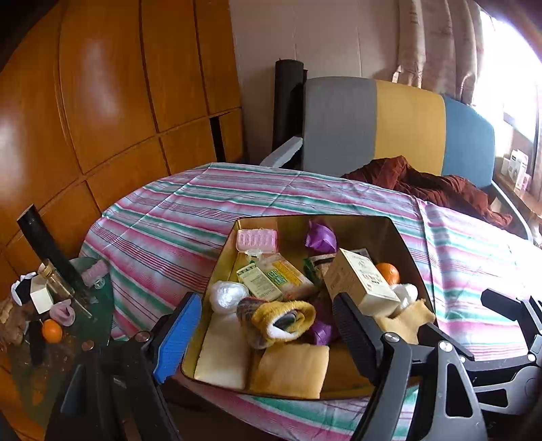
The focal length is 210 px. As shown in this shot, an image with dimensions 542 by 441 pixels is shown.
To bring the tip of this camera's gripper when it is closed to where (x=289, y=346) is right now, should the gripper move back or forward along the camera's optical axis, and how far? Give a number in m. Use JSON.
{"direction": "forward", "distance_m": 0.057}

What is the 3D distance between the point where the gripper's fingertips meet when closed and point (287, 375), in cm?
10.3

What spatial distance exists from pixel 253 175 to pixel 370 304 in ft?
1.736

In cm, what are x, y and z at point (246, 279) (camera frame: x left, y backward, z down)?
(2.7, -27.8, 5.7)

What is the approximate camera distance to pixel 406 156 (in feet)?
2.606

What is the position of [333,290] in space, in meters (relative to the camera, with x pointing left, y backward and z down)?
(-0.081, -0.237, 0.065)

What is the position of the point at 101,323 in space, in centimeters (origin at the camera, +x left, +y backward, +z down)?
(29.8, -26.4, 15.5)

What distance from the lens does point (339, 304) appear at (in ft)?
0.342

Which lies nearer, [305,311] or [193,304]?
[193,304]

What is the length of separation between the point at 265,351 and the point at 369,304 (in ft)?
0.370

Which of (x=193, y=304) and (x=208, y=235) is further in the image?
(x=208, y=235)

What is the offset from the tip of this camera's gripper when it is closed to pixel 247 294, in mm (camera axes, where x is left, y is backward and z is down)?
(24, -124, 37)

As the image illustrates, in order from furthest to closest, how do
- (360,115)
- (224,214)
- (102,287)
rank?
(360,115) > (224,214) > (102,287)

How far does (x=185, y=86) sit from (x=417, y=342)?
118.9 cm

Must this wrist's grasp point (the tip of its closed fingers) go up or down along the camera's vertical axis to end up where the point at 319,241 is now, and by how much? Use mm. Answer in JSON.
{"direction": "up", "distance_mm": 29}

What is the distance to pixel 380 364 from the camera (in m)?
0.061

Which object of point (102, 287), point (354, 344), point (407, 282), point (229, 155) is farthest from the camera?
point (229, 155)

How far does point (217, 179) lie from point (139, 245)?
324mm

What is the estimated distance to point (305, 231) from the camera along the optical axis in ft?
1.204

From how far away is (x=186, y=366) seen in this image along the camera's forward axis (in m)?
0.181

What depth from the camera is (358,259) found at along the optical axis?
24.6 cm

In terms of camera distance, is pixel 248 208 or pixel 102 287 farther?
pixel 248 208

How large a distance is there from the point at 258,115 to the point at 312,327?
1.429m

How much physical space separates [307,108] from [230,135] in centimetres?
50.6

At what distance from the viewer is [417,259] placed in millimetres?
300

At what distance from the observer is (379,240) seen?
1.118ft

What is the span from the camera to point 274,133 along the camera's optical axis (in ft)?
3.721
